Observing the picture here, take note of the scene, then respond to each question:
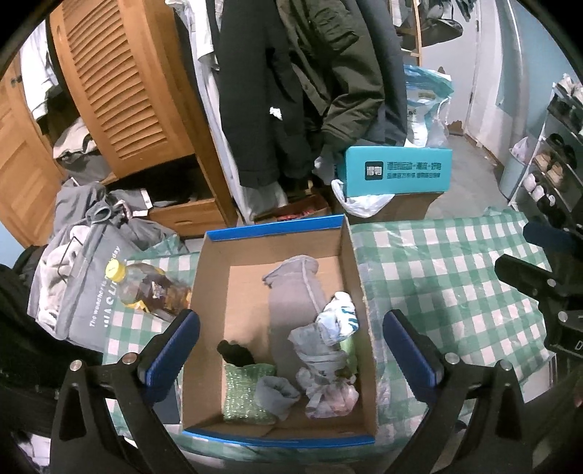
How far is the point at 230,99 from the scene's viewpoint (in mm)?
444

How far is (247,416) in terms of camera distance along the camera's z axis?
0.843ft

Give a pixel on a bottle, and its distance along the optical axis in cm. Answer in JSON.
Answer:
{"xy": [149, 290], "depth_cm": 27.6}

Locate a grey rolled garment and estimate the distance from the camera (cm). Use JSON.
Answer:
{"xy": [295, 295], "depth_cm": 32.5}

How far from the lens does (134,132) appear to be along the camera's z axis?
525 millimetres

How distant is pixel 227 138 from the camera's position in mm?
524

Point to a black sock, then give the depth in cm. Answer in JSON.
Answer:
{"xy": [235, 353], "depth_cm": 28.4}

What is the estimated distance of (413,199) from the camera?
60.1 cm

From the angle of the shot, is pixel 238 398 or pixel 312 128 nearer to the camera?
pixel 238 398

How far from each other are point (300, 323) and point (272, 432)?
0.167 meters

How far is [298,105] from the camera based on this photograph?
0.471m

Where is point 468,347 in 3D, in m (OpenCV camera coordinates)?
(0.320, 0.182, 0.273)

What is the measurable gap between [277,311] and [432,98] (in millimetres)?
653

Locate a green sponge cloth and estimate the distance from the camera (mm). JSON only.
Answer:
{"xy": [244, 393], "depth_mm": 270}

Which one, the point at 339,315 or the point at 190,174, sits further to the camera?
the point at 190,174

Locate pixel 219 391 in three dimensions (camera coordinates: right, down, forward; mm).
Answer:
(-113, 233, 290)

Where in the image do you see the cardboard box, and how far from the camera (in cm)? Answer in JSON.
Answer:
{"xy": [211, 291], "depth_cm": 34.3}

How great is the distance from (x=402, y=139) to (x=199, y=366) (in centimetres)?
66.0

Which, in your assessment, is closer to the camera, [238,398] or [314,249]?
[238,398]

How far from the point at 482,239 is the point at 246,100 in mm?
654

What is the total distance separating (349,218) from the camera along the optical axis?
2.280ft

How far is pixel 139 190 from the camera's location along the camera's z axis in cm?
80.6
